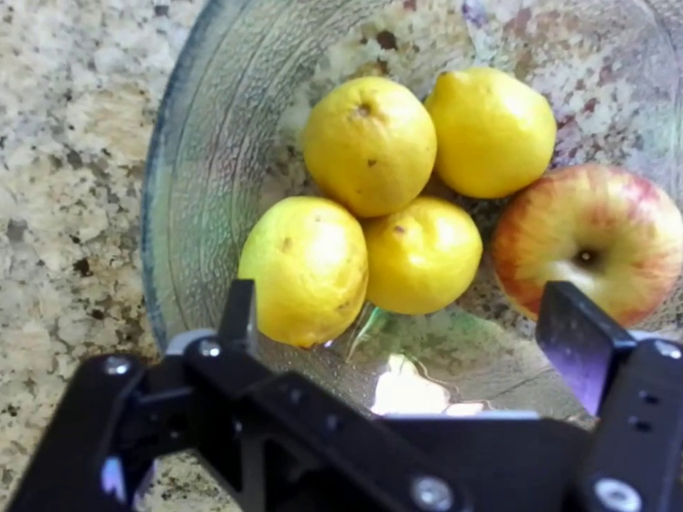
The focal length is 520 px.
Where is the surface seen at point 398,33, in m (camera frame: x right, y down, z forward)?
(0.028, -0.111, 0.263)

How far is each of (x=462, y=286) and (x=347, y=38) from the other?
0.439ft

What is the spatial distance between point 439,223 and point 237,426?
0.162m

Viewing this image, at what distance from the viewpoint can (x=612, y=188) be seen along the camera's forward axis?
0.234 metres

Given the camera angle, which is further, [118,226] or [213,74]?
[118,226]

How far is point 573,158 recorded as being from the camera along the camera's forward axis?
310mm

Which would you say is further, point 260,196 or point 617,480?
point 260,196

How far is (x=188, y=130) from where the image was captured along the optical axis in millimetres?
179

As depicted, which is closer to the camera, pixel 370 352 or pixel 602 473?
pixel 602 473

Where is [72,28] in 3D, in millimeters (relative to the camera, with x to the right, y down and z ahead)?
(-124, -106, 233)

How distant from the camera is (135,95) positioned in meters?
0.249

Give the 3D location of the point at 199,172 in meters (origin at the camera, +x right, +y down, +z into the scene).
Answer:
(-0.055, -0.032, 0.198)

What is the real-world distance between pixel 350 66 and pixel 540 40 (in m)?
0.102

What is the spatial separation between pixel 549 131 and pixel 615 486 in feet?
0.647

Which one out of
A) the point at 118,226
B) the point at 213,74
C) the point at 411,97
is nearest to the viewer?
the point at 213,74

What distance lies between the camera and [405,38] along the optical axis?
0.265m

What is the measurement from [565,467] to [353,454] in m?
0.036

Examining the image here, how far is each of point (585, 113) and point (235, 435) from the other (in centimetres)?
27.9

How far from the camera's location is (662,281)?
0.236 m

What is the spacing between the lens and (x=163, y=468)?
323mm

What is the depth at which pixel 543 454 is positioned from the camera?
3.53 inches

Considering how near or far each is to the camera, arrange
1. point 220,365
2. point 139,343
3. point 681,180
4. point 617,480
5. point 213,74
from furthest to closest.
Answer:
point 681,180
point 139,343
point 213,74
point 220,365
point 617,480

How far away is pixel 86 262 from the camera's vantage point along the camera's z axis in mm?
270
